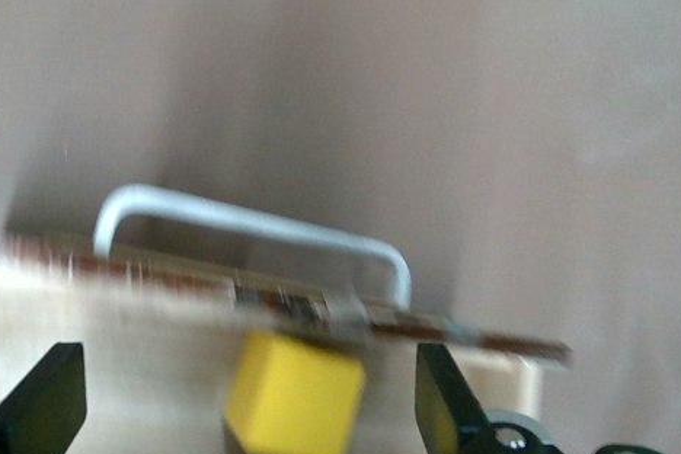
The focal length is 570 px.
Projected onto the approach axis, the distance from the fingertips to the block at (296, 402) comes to ten centimetres.
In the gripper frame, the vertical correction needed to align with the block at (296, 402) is seven centimetres down.
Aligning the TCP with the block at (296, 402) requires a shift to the right.
